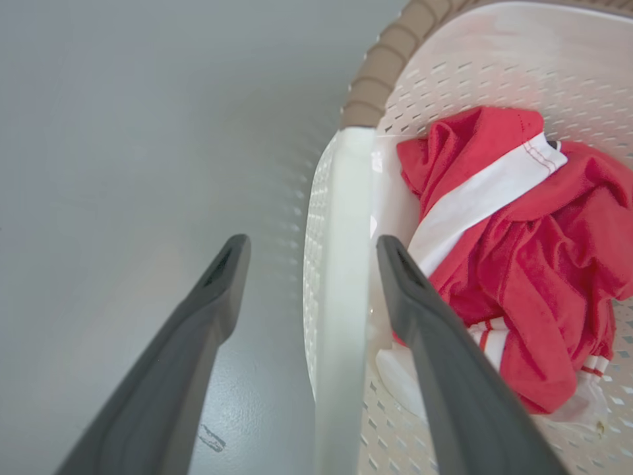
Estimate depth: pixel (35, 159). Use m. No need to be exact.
Around 0.18 metres
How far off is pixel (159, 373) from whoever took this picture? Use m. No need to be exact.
Around 0.06 metres
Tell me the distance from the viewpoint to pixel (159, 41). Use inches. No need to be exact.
Around 8 inches
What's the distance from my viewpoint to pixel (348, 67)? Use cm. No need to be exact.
Around 21 centimetres
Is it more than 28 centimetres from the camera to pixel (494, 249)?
No
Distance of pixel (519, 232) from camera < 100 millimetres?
No
